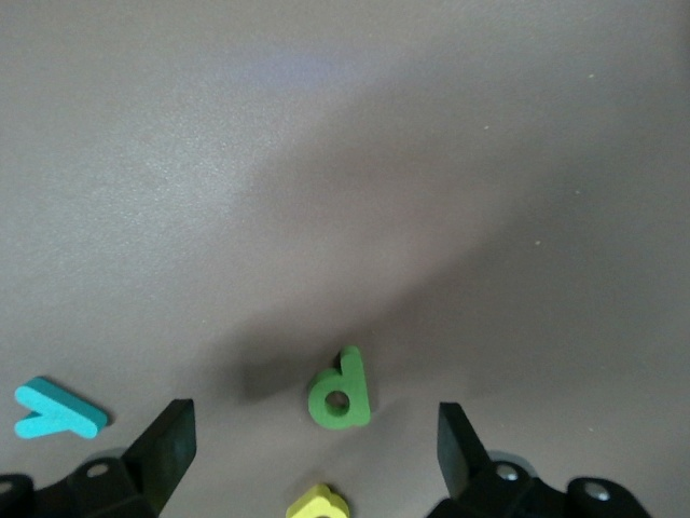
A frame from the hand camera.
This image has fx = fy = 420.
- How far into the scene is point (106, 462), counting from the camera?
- Measured from the camera, point (106, 462) is 0.110 m away.
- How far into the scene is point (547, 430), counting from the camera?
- Measured from the camera, point (547, 430) is 0.179 m away.
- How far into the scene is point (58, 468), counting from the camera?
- Measured from the camera, point (58, 468) is 0.181 m away.
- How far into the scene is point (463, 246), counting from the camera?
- Measured from the camera, point (463, 246) is 0.160 m away.
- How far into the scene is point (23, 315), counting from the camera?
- Measured from the camera, point (23, 315) is 0.165 m away.
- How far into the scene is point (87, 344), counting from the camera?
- Measured from the camera, point (87, 344) is 0.168 m away.
